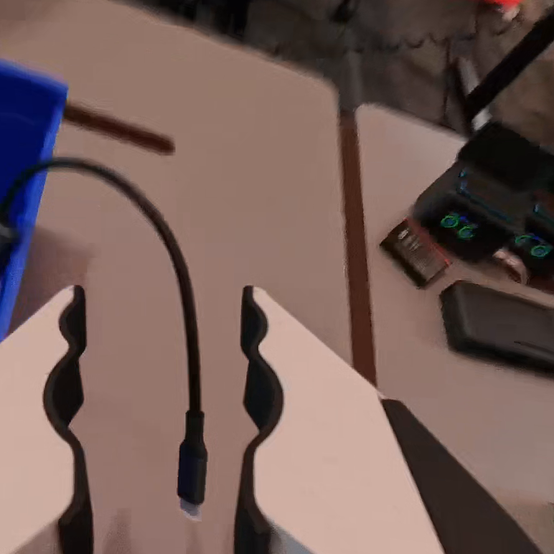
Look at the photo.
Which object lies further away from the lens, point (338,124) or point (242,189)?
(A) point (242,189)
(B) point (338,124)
B
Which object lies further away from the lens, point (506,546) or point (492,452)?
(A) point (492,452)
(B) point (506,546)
A
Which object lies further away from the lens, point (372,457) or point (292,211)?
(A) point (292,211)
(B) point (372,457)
A
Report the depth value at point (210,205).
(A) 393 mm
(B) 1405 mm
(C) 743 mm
A
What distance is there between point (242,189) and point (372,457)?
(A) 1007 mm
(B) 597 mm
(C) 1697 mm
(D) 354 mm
D
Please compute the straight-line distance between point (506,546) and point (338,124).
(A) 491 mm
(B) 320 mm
A
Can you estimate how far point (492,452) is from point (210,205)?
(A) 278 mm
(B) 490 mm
A
